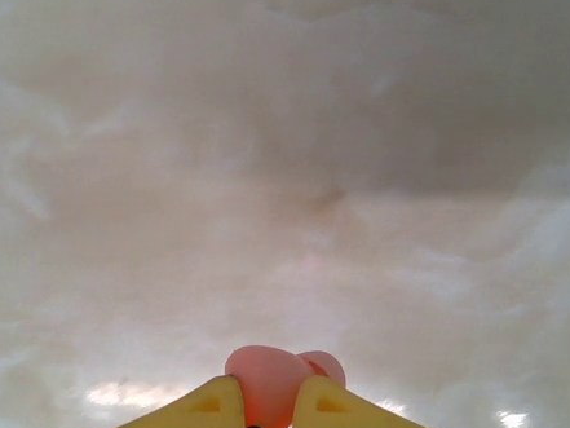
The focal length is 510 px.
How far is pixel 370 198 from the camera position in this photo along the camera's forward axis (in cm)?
13.2

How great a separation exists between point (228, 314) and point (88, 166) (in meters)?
0.06

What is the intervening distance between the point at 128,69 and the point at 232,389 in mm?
90

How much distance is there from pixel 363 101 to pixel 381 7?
0.073ft

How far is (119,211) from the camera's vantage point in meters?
0.14

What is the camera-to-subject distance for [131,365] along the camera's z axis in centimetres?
15.4

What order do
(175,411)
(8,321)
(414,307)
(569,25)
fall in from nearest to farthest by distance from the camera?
(175,411) → (569,25) → (414,307) → (8,321)

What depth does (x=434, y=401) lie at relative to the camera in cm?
14.3

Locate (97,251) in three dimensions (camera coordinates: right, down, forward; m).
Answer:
(-0.055, 0.011, 0.147)

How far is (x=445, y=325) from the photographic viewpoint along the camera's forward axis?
0.450ft

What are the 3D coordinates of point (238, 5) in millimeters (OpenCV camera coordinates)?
(-12, -52, 125)

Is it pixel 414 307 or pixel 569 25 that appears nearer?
pixel 569 25

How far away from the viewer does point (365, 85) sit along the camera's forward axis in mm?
126

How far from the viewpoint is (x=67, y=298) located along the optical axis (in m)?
0.15

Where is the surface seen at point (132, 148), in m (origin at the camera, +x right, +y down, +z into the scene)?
(-0.042, -0.018, 0.138)

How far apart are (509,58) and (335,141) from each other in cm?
4.5

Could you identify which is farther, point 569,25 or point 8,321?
point 8,321

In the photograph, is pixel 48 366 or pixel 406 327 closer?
pixel 406 327

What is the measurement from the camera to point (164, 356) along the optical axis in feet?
0.50

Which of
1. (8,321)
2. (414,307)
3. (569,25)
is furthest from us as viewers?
(8,321)

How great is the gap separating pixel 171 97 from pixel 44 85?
37 mm

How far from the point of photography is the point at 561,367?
0.444 ft

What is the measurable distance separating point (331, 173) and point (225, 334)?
56 mm
